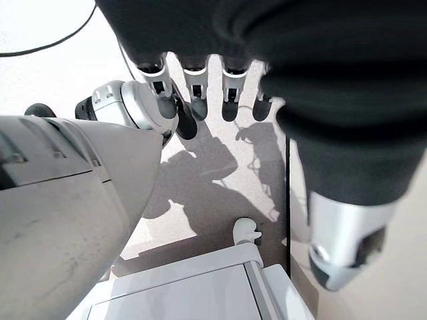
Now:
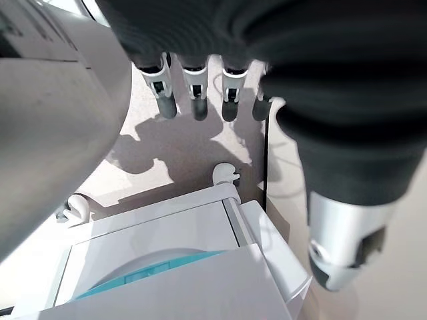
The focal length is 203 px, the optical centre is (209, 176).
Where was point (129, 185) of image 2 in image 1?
[150, 238]
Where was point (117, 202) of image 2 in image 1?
[138, 255]
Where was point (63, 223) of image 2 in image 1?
hidden
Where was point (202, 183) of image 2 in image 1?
[223, 241]
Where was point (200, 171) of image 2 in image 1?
[221, 225]
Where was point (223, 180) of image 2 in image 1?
[244, 239]
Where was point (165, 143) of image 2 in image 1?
[188, 199]
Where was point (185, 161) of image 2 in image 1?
[205, 216]
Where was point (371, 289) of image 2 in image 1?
out of view
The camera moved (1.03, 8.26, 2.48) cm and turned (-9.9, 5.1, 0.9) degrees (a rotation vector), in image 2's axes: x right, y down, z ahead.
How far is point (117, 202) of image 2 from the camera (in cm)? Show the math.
In image 1: (138, 255)
Lens distortion: small
With the camera's turn undone = (138, 255) rotated by (9.9, -5.1, -0.9) degrees = (122, 220)
Parallax in y = 220 - 202 = 18 px
Pixels from centre = 220 - 176 = 44 px
Depth = (focal length * move down - pixels from centre * move ahead) / parallax = (203 * 8.26 - 44 * 2.48) / 18 = (1676.78 - 109.12) / 18 = 1567.66 / 18 = 87.1 cm
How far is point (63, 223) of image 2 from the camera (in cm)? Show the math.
In image 1: hidden, so can't triangulate
Estimated depth ≈ 75.7 cm
